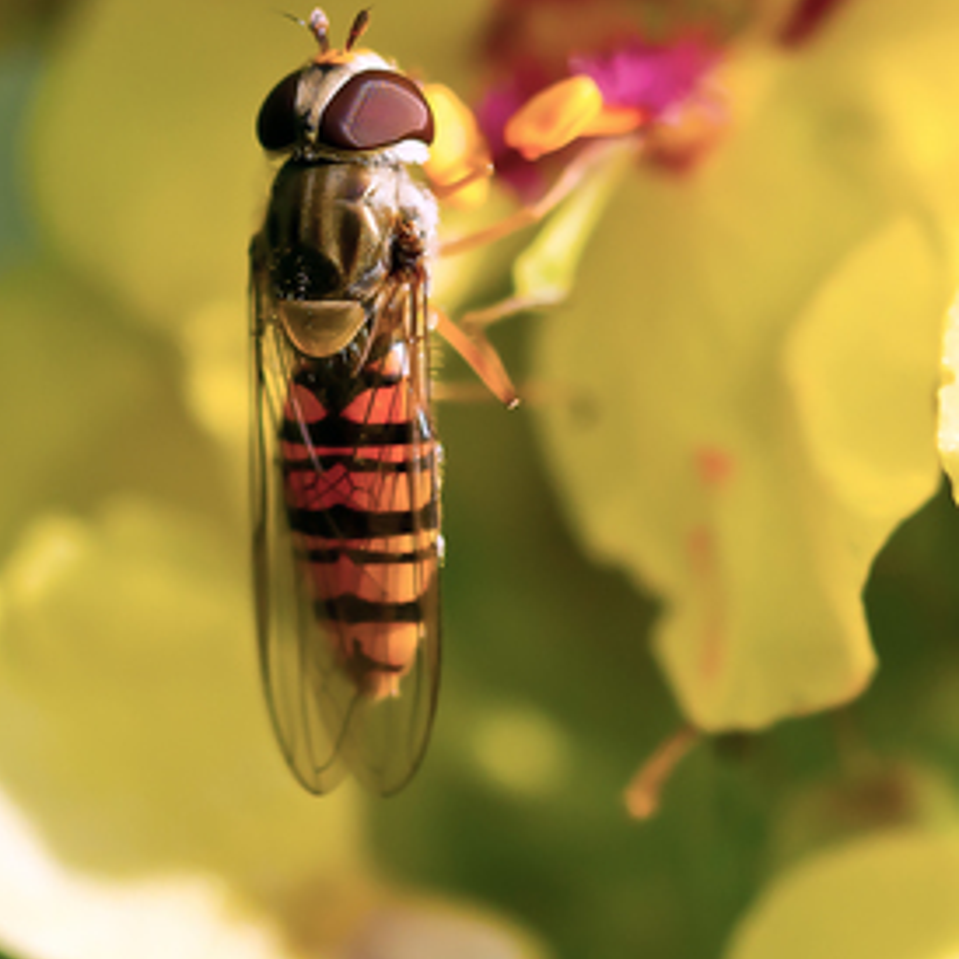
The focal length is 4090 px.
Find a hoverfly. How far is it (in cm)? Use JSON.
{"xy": [344, 418], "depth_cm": 5.8}
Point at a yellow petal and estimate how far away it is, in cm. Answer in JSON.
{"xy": [750, 397], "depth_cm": 5.8}
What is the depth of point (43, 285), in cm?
6.7
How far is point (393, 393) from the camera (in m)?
0.059
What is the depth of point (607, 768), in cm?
6.3
